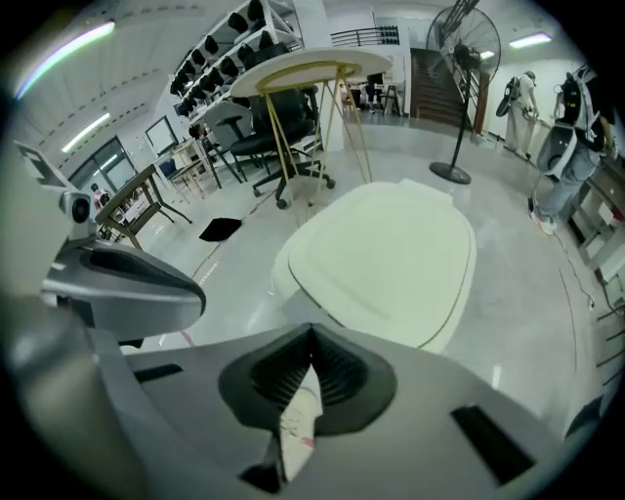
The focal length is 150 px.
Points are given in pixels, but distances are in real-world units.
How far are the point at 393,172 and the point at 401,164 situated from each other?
23.3 cm

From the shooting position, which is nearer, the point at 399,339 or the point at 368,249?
the point at 399,339

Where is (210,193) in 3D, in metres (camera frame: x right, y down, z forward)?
(-1.280, -0.692, 1.506)

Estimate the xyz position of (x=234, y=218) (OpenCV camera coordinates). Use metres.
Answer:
(-0.607, -0.244, 1.013)

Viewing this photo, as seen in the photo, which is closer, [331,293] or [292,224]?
[331,293]

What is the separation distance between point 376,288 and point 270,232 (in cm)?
78.3

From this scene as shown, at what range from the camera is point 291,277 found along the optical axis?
0.157m

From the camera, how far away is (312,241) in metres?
0.177

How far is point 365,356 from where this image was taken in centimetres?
7.3

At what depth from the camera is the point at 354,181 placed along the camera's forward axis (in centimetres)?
104.3

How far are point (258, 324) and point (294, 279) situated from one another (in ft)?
1.638

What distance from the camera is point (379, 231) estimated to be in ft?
0.558

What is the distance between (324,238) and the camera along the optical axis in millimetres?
177

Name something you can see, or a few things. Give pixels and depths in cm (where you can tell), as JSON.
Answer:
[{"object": "lid", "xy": [386, 259], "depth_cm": 14.9}, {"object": "standing fan", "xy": [459, 38]}]

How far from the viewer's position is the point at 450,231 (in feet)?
0.510

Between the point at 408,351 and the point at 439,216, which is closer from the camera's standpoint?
the point at 408,351

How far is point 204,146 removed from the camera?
1.106 metres

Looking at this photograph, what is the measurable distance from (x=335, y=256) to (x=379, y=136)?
6.229 feet
